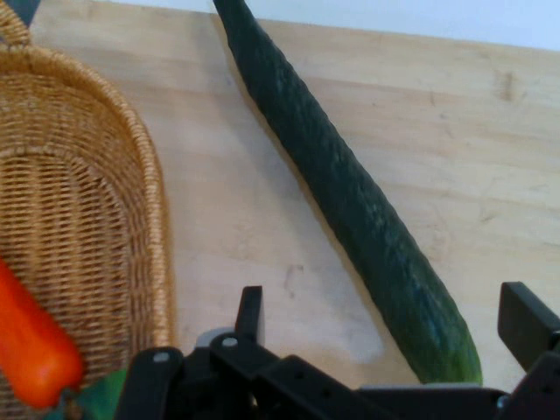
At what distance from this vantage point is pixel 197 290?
35.8 centimetres

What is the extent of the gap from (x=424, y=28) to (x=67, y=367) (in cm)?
33.8

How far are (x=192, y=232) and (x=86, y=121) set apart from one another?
112 millimetres

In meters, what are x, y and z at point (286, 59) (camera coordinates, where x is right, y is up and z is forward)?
(0.005, 0.117, 0.411)

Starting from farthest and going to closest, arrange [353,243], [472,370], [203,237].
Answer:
1. [203,237]
2. [353,243]
3. [472,370]

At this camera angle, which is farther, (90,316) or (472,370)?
(90,316)

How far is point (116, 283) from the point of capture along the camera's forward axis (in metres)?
0.35

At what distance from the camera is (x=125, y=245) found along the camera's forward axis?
0.36 m

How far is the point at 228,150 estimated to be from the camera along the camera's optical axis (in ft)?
1.28

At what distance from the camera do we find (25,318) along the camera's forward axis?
1.055ft

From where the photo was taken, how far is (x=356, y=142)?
37.8 cm

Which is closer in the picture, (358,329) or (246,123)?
(358,329)

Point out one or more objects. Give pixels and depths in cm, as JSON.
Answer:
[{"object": "red pepper", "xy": [31, 345], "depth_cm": 31.0}]

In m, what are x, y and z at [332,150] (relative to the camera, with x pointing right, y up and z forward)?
(0.034, 0.039, 0.343)

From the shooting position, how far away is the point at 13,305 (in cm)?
32.6

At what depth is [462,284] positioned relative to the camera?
0.34m

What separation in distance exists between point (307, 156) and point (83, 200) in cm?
16.2
